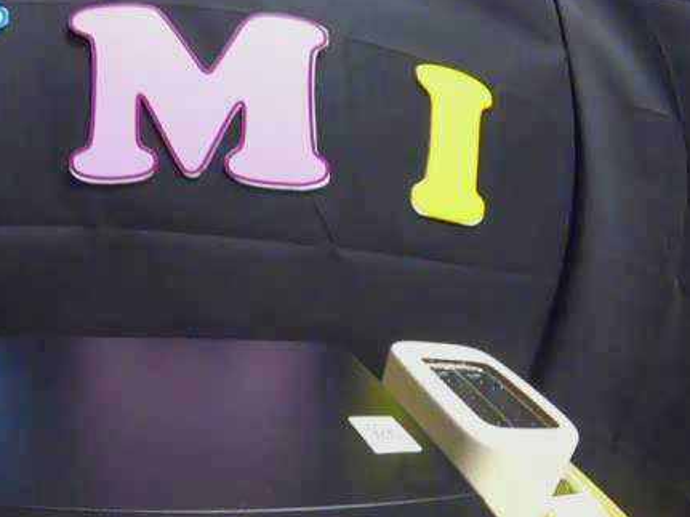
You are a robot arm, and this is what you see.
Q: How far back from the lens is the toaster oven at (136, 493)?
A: About 17 cm.
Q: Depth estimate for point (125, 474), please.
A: Estimated at 18 cm.
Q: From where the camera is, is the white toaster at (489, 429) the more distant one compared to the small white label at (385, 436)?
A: Yes
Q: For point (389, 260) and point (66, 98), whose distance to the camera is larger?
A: Looks like point (389, 260).
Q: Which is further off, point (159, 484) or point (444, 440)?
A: point (444, 440)
